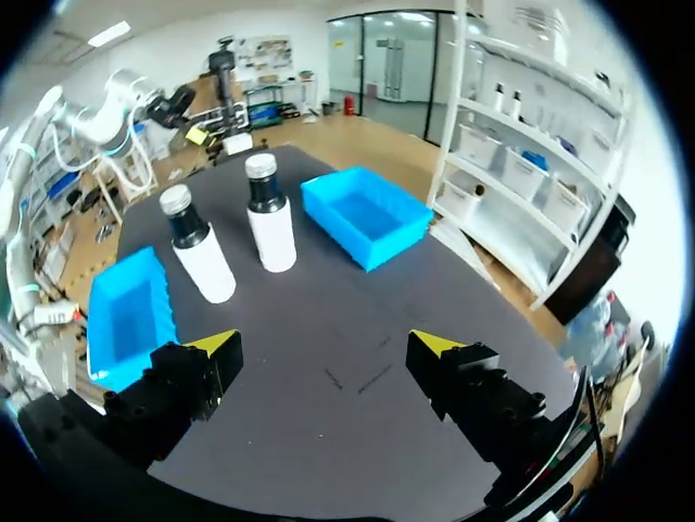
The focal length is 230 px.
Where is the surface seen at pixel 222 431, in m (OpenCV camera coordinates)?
(-0.147, 0.231, 0.206)

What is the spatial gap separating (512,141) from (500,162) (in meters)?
0.301

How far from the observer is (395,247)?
400 millimetres

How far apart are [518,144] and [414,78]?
8.192 feet

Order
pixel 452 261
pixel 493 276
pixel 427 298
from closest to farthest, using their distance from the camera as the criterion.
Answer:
pixel 427 298, pixel 452 261, pixel 493 276

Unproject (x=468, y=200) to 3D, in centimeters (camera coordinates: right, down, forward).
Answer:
(89.3, -36.1, 132.3)

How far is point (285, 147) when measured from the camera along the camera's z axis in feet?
2.603

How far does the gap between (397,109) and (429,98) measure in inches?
26.85

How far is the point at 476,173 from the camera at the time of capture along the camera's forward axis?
3.864 ft

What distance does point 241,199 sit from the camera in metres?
0.549

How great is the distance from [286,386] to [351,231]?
0.851 ft

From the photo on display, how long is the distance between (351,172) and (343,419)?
491mm

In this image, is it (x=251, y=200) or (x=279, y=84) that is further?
(x=279, y=84)

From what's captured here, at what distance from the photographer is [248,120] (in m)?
3.195

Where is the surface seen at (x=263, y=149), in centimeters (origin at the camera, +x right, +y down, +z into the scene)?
(-80.8, -118.6, 231.8)

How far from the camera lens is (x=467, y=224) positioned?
140.7 cm

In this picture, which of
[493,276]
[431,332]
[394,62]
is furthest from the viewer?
[394,62]

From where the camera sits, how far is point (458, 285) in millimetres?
381

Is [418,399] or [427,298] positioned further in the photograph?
[427,298]

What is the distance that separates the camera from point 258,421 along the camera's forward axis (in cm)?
22.5

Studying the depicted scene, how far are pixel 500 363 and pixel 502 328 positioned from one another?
0.069 m

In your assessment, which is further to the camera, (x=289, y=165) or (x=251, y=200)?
(x=289, y=165)

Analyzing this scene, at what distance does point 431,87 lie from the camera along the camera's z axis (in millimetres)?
2494
